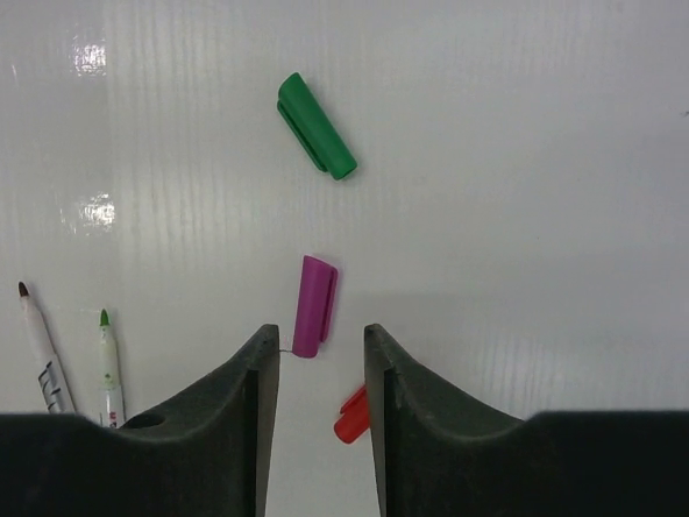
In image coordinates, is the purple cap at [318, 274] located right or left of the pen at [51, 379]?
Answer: Right
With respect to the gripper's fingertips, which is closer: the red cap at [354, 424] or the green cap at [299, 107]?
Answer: The red cap
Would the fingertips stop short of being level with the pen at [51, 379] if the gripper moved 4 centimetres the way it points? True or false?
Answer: False
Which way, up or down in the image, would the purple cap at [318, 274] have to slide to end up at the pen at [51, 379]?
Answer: Down
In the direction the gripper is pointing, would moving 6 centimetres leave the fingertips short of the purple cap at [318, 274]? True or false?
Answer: False
